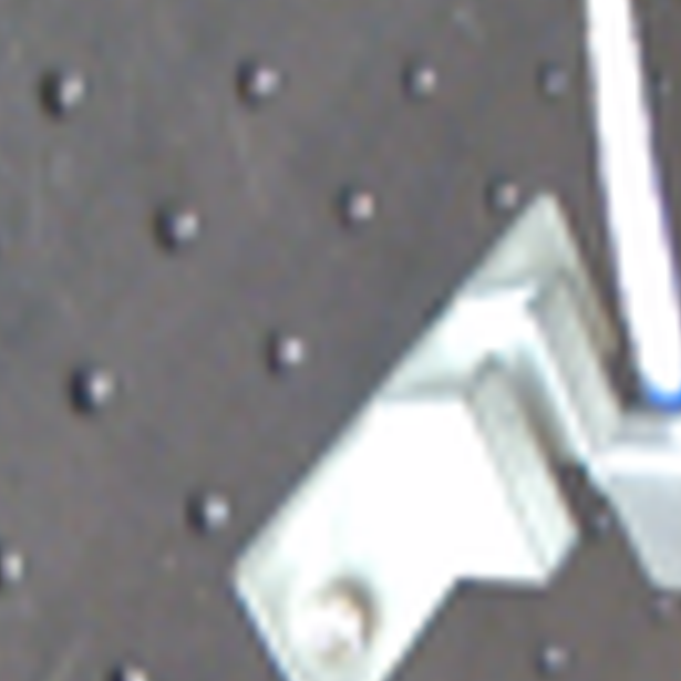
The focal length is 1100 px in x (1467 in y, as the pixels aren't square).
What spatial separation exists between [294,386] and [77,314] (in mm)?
40

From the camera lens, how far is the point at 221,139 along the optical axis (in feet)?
0.601

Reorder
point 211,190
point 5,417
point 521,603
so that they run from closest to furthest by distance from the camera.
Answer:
point 5,417 → point 211,190 → point 521,603

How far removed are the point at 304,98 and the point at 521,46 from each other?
2.12 inches

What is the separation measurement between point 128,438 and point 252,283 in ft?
0.098

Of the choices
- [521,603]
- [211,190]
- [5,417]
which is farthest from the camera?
[521,603]

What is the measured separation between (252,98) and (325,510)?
54 millimetres

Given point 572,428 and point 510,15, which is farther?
point 510,15

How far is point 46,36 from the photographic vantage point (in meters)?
0.167

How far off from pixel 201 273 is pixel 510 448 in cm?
5.5

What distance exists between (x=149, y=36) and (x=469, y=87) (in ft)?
0.220

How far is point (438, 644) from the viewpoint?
20.1 centimetres

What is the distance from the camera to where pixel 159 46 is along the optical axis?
178 mm

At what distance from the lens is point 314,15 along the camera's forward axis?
19.5cm

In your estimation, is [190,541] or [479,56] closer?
[190,541]

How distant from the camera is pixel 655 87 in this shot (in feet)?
0.816

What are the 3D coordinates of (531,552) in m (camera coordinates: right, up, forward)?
(0.032, -0.026, 0.178)

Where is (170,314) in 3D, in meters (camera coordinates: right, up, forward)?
(-0.027, 0.003, 0.176)

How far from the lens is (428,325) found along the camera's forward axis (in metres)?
0.204

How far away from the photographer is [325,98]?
0.639 feet

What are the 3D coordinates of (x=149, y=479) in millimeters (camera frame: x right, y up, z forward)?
(-30, -16, 172)

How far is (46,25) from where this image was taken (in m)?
0.168
